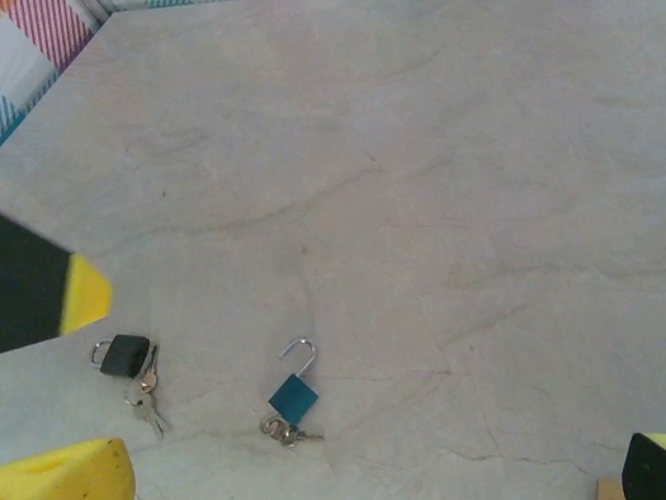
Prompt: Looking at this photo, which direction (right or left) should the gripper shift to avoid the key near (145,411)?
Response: right

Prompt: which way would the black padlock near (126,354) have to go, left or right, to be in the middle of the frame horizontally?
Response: right

